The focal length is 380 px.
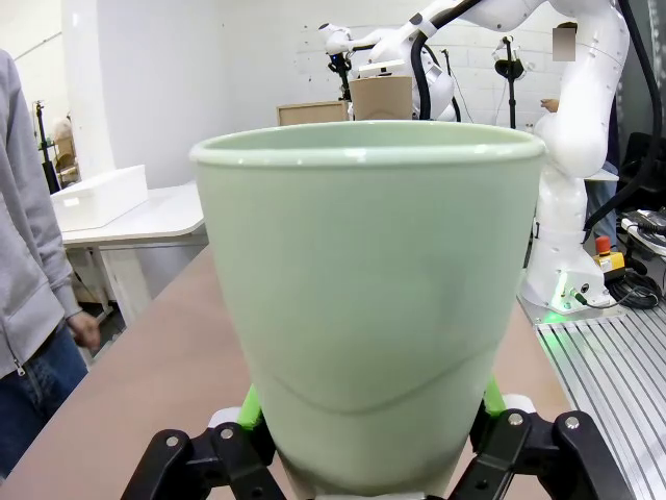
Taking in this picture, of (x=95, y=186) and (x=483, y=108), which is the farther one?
(x=483, y=108)

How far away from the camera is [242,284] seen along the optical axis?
0.222 feet

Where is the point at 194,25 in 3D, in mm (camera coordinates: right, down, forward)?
(-1061, -1755, 2362)

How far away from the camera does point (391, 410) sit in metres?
0.074

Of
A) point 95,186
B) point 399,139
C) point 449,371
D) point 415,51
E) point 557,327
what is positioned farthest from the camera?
point 95,186

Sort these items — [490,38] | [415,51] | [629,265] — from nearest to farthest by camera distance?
[415,51] → [629,265] → [490,38]

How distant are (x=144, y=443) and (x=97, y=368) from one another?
0.596 feet

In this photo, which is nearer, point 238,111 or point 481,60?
point 481,60

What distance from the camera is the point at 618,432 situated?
39.8 cm

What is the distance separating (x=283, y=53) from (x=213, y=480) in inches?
142.43

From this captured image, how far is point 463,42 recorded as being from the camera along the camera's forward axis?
273.2cm

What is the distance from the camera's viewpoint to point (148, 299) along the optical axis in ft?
6.358

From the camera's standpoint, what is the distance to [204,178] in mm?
62

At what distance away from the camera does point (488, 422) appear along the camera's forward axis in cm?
9.9

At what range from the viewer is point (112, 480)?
27.9 cm

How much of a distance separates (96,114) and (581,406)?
2.134 metres

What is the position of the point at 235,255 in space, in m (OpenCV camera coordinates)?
(-0.017, 0.000, 0.065)

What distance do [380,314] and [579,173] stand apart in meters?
0.678

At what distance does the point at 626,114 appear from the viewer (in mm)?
2524

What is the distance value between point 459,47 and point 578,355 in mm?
2999

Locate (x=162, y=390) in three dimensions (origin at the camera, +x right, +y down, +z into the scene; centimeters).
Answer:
(-20.6, 16.1, 40.5)

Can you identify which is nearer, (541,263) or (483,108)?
(541,263)

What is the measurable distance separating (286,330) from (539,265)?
30.11 inches
